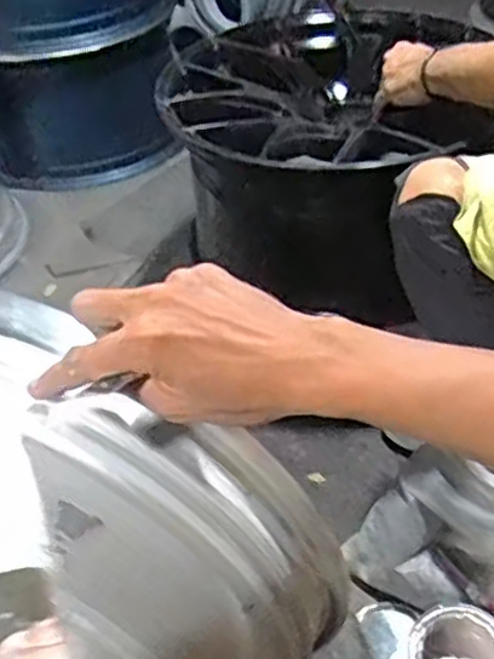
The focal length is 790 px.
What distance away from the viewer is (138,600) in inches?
18.33

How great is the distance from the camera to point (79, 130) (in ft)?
5.429

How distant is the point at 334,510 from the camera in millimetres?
1079

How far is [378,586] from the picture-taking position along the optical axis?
3.030ft

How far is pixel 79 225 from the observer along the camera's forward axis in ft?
5.135

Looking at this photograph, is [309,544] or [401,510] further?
[401,510]

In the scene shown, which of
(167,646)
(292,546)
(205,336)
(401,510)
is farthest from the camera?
(401,510)

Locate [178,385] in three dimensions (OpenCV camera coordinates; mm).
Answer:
(-35, 32, 431)

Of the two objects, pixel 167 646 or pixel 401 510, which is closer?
pixel 167 646

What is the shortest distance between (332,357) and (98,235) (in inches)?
46.37

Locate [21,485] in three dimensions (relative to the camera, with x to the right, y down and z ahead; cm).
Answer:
(-12.6, 9.1, 47.0)

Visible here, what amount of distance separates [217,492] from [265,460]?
39 mm

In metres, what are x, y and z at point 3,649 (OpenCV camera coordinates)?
(-0.098, 0.131, 0.328)

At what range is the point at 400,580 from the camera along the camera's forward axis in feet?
2.976

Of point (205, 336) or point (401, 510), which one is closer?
point (205, 336)

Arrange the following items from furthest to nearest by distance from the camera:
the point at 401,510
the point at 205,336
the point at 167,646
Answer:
the point at 401,510, the point at 167,646, the point at 205,336

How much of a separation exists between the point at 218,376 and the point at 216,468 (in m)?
0.109

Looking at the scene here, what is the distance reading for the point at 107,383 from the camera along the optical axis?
0.444 meters

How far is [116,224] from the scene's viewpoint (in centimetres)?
154.6

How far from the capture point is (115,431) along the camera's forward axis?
493 millimetres

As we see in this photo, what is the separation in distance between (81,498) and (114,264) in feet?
3.445

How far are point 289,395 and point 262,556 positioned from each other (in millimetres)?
152

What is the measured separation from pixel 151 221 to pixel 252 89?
0.443m
